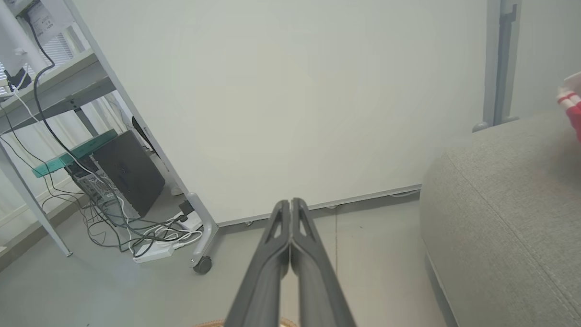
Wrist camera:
Let me know the depth of the spot at pixel (521, 277). Measure in centimeters.

20.3 cm

Let me know the depth of the spot at pixel (144, 94). Measure in centimeters.

63.9 cm

Let me know the depth of the spot at pixel (74, 262). Measure in centimeters.

109.8 cm

Let me know the depth of the spot at pixel (223, 191). Measure in centimeters.

79.8 cm

Let me know the depth of the spot at pixel (517, 261). Measure in centimeters.

21.1 cm

